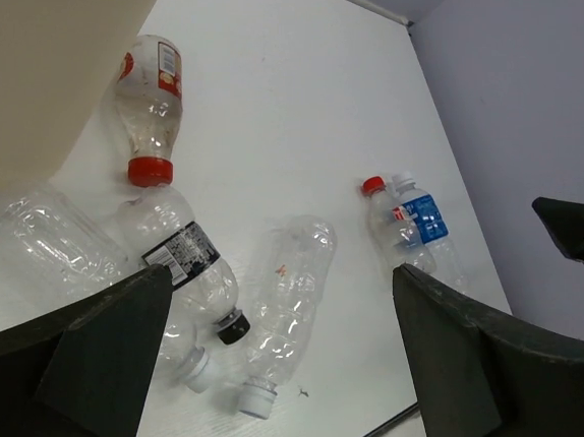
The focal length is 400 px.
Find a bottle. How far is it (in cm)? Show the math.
Location: (291, 289)
Opposite edges: (254, 308), (312, 324)
Size in pixels = √((312 − 254)² + (324 − 308)²) = 60 px
Actual size ≈ 6.3 cm
Distance = focal length × actual size / size in pixels = 400 × 6.3 / 60 = 42.0 cm
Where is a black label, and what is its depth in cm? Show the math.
Location: (187, 251)
Opposite edges: (169, 238), (195, 277)
Size in pixels = √((195 − 169)² + (277 − 238)²) = 47 px
Actual size ≈ 3.9 cm
Distance = focal length × actual size / size in pixels = 400 × 3.9 / 47 = 33.2 cm
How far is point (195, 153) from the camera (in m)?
0.434
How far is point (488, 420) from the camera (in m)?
0.075
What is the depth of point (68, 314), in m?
0.093
